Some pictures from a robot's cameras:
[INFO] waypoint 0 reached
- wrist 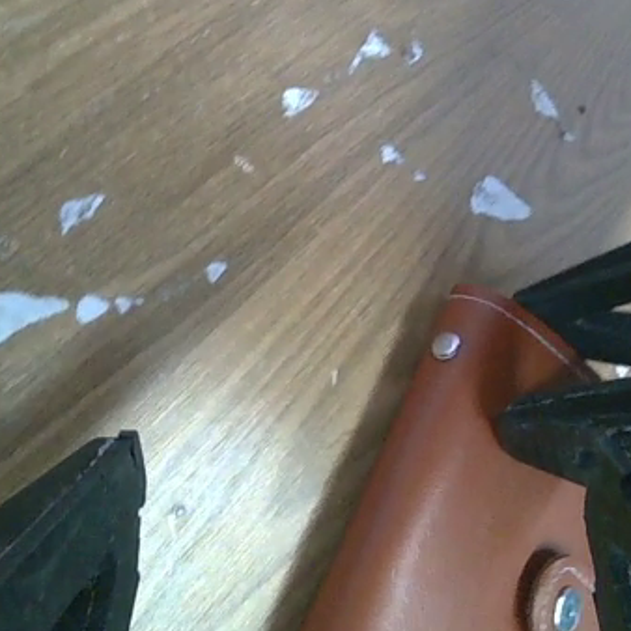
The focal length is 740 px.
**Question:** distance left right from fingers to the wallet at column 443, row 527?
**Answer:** 1.6 cm right.

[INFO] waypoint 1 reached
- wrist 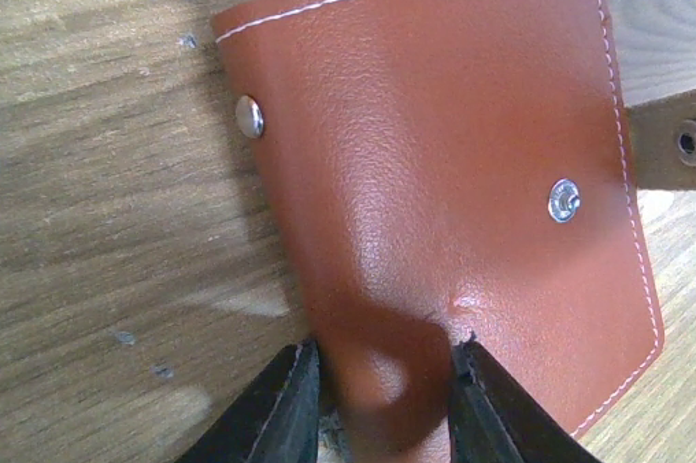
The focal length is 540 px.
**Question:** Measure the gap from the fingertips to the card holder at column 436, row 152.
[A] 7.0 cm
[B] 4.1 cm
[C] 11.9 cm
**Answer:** B

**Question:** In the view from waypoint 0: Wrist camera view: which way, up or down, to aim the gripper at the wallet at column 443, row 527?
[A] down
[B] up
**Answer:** A

